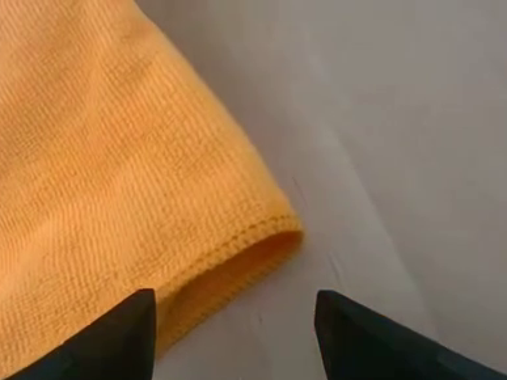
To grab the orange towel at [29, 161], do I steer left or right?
left
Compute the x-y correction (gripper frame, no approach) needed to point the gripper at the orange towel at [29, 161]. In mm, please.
74 left / 28 up
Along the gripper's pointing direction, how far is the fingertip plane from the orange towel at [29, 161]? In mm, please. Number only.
55
